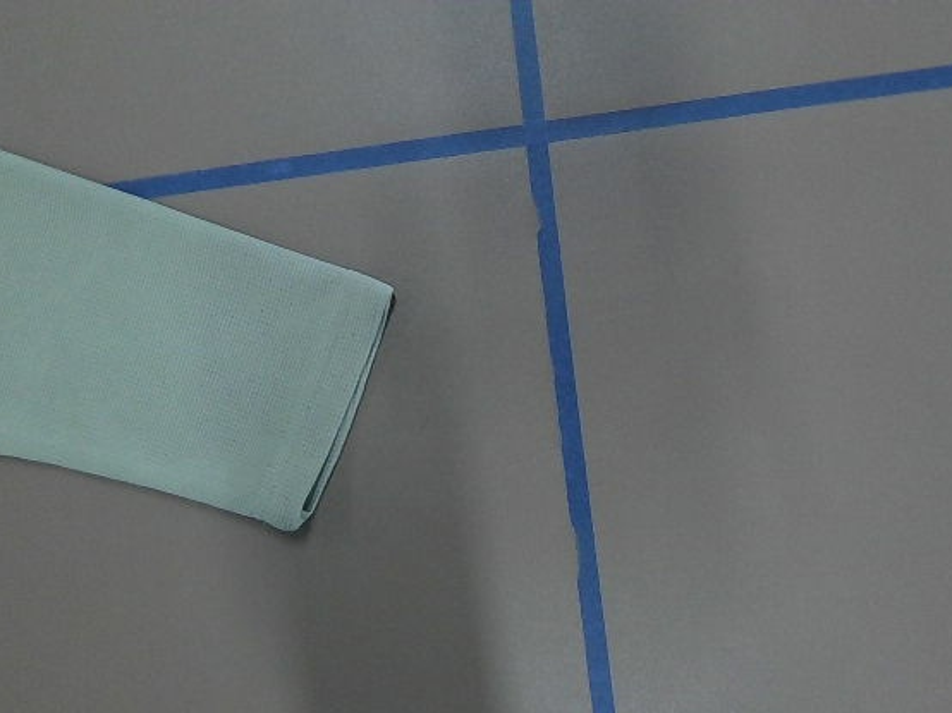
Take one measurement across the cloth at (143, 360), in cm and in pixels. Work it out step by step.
Physical size: about 12.7 cm
Opposite edges: (104, 474), (192, 219)
Size in pixels = sqrt((192 - 104)^2 + (474 - 219)^2) = 270 px
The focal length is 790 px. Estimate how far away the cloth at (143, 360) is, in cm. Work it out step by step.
Depth = focal length * physical size / size in pixels = 790 * 12.7 / 270 = 37.2 cm
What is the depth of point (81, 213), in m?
0.378
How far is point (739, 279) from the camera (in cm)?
36.4
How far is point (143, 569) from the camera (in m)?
0.373
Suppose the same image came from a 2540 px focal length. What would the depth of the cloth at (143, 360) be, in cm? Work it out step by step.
Depth = focal length * physical size / size in pixels = 2540 * 12.7 / 270 = 119.5 cm
